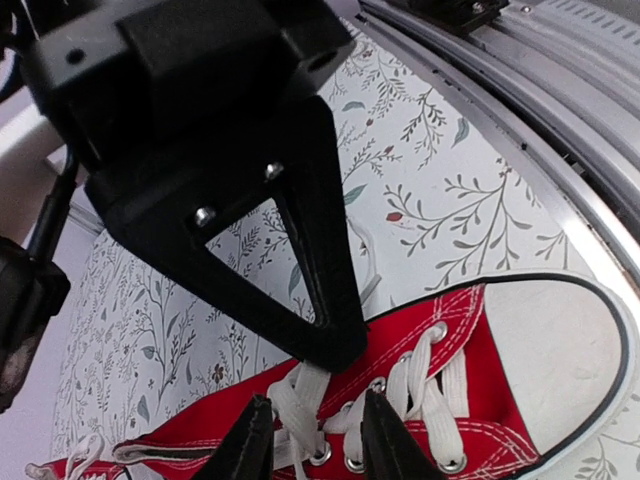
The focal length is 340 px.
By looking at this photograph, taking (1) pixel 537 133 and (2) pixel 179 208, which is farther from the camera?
(1) pixel 537 133

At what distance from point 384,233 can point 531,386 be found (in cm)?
13.4

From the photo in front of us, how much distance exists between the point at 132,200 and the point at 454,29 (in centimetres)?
31.7

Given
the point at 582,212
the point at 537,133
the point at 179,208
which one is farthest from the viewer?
the point at 537,133

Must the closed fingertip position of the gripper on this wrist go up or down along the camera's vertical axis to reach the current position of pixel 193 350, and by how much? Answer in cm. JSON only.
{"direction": "down", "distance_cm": 4.4}

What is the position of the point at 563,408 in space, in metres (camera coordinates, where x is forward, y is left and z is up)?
(0.075, -0.074, -0.052)

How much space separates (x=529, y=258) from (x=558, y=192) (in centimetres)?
5.6

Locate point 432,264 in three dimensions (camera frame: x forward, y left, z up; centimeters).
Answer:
(17.7, -6.2, -1.6)

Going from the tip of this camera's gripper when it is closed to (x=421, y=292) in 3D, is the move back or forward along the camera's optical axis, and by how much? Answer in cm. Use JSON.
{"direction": "forward", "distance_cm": 7.9}

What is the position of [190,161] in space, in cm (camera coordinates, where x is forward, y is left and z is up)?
(7.5, 2.9, 1.7)

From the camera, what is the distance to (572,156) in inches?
6.49

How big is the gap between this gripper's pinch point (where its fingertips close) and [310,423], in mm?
11

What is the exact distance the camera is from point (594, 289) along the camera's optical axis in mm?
86

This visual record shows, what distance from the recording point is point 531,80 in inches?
7.51

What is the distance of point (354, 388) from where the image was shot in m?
0.14

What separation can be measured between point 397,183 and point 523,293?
0.428 feet

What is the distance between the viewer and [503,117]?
0.21 m

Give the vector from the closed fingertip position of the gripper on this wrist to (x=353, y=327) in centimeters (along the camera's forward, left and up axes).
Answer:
(0.8, -1.1, 2.4)

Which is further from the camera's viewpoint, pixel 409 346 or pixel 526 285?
pixel 409 346

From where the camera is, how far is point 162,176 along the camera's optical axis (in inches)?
2.82

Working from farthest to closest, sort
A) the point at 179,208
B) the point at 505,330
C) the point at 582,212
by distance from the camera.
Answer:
the point at 582,212
the point at 505,330
the point at 179,208

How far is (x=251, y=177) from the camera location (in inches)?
3.24

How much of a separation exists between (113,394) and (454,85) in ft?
1.55

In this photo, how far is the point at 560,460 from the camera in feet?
0.24

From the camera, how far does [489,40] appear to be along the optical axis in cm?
23.3

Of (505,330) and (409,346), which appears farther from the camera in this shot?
(409,346)

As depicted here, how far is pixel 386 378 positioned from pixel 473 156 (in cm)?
14.3
